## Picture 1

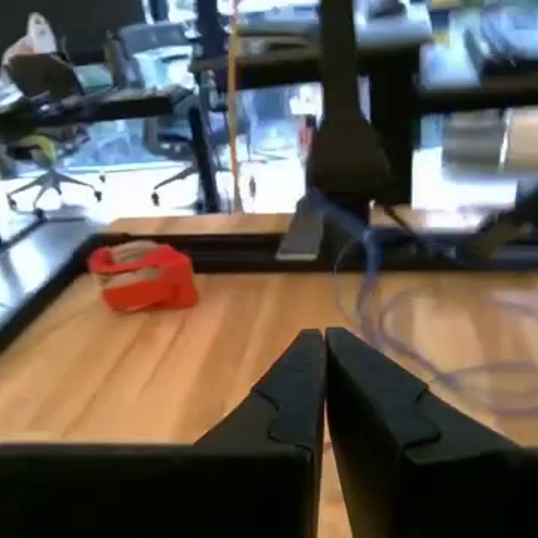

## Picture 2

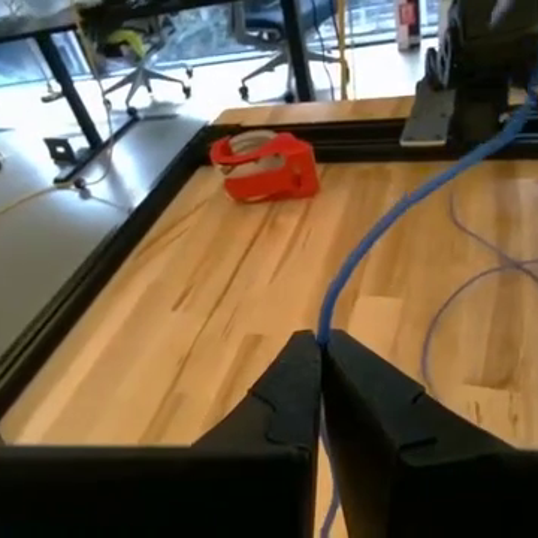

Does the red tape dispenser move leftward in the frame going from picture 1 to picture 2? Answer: no
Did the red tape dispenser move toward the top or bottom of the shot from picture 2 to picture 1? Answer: bottom
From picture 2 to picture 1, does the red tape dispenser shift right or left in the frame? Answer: left
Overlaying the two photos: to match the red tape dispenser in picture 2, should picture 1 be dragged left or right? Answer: right
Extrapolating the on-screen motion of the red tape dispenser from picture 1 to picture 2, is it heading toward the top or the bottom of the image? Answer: the top
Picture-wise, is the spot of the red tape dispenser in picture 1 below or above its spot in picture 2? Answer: below
